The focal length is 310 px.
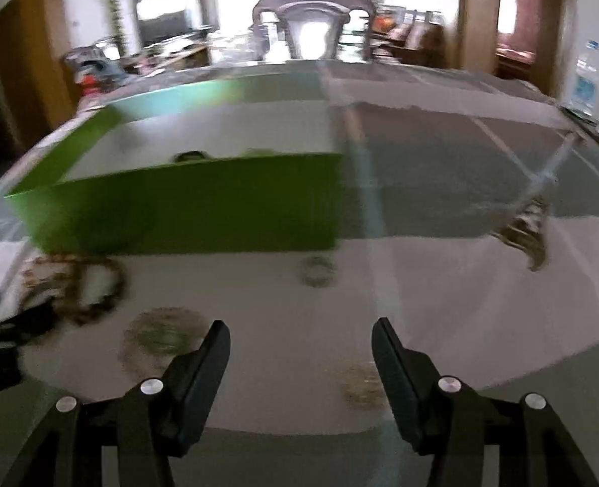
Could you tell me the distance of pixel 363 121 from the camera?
36.9cm

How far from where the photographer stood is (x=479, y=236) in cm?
21.2

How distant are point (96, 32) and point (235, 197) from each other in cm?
390.0

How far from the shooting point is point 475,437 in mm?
48

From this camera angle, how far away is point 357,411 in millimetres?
131

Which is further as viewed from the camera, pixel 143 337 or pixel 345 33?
pixel 345 33

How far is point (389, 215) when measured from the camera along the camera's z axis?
23.4cm

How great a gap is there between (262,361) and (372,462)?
77 mm

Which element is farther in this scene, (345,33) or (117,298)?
(345,33)

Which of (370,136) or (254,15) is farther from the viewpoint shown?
(254,15)

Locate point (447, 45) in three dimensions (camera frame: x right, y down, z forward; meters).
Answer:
(1.104, -1.491, 1.774)

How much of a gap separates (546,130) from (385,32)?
368.2cm

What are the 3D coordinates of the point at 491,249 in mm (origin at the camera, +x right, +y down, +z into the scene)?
(136, 4, 190)

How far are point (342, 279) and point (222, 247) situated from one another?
0.084 m

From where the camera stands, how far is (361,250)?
0.209 meters

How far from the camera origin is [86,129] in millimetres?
275

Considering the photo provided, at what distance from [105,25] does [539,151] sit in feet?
13.533

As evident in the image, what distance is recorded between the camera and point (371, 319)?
0.169m

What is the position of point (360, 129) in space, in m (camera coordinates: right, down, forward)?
(0.073, -0.137, 0.350)

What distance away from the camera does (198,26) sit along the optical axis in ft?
13.886

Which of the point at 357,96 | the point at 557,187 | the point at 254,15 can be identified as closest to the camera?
the point at 557,187

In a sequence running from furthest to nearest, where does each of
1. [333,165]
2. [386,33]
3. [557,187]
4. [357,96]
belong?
[386,33], [357,96], [557,187], [333,165]

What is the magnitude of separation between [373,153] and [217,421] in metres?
0.279
